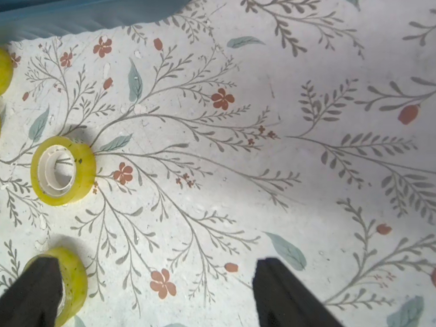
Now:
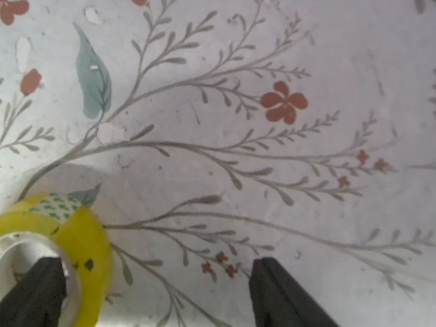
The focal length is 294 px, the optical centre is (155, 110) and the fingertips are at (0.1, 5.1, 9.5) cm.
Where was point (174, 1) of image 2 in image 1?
[174, 49]
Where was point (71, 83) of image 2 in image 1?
[125, 84]
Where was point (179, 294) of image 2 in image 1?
[164, 193]
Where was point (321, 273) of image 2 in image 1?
[236, 190]
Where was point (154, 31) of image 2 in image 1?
[164, 62]
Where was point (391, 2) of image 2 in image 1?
[280, 51]
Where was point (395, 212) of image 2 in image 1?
[278, 161]
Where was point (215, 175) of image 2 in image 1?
[186, 133]
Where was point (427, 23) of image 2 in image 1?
[299, 61]
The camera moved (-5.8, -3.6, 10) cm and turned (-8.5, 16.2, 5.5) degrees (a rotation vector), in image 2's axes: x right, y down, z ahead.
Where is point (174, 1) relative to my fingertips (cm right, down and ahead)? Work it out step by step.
In image 1: (174, 49)
Lens distortion: small
With the camera's turn undone = (174, 49) rotated by (8.5, -16.2, -5.5) degrees = (80, 2)
Shift in x = 80 − 174 = -94 px
Pixels from centre = 80 − 155 = -75 px
Depth = (focal length × move right − pixels from centre × move ahead) / shift = (294 × (-5.8) − (-75) × 10) / (-94) = (-1705.2 − (-750)) / (-94) = -955.2 / (-94) = 10.2 cm
Right of the camera ≈ 0.7 cm
Down from the camera ≈ -3.5 cm
From the fingertips = (right, down, depth) − fingertips = (0.7, -3.5, 10.2) − (0.1, 5.1, 9.5) = (0.6, -8.6, 0.7) cm
Between the fingers? no
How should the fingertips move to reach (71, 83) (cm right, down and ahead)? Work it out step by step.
In image 1: (125, 84)
Lens distortion: small
With the camera's turn undone = (125, 84) rotated by (8.5, -16.2, -5.5) degrees = (29, 43)
Shift in x = 29 − 71 = -42 px
Pixels from centre = 29 − 155 = -126 px
Depth = (focal length × move right − pixels from centre × move ahead) / shift = (294 × (-5.8) − (-126) × 10) / (-42) = (-1705.2 − (-1260)) / (-42) = -445.2 / (-42) = 10.6 cm
Right of the camera = (x − centre x) × depth / focal length = (71 − 155) × 10.6 / 294 = -3.0 cm
Down from the camera = (y − centre y) × depth / focal length = (83 − 110) × 10.6 / 294 = -1.0 cm
From the fingertips = (right, down, depth) − fingertips = (-3.0, -1.0, 10.6) − (0.1, 5.1, 9.5) = (-3.1, -6.1, 1.1) cm
Between the fingers? no
